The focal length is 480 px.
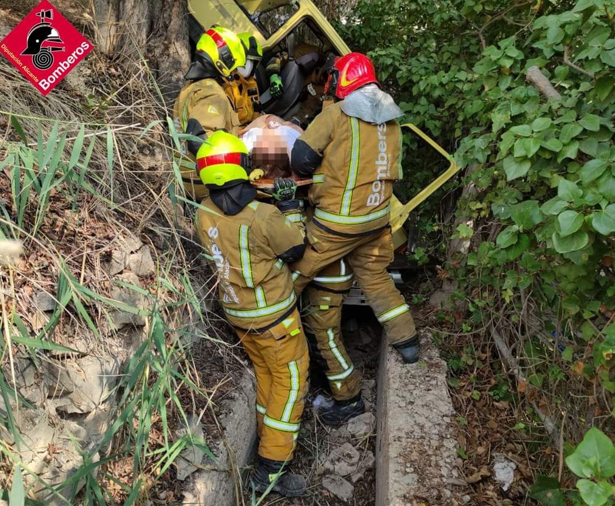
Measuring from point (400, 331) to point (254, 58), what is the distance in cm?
245

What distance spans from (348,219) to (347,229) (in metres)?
0.07

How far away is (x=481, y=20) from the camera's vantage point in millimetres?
3633

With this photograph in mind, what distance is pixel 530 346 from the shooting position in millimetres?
2673

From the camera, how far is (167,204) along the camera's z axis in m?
3.27

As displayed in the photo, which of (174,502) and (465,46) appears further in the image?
(465,46)

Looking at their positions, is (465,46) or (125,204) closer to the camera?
(125,204)

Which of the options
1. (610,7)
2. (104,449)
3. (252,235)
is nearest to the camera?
(610,7)

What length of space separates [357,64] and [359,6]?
1.61m

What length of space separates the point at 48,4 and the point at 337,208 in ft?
6.99

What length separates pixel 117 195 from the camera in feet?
9.60

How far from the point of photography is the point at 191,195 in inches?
136

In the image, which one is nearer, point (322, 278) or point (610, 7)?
point (610, 7)

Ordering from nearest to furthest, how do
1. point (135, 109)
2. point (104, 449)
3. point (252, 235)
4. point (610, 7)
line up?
point (610, 7), point (104, 449), point (252, 235), point (135, 109)

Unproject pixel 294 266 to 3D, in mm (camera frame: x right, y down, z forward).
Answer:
(-101, 102, 3571)

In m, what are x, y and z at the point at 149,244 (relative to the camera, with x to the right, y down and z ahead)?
(-0.97, -0.05, 2.93)

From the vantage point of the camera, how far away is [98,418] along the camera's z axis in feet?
7.29

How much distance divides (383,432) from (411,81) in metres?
2.93

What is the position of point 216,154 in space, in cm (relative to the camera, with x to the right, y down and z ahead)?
(-54, -59, 283)

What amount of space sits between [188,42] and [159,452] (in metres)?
3.19

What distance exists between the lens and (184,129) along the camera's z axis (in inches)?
133

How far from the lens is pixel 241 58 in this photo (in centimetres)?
366

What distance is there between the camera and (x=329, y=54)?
177 inches
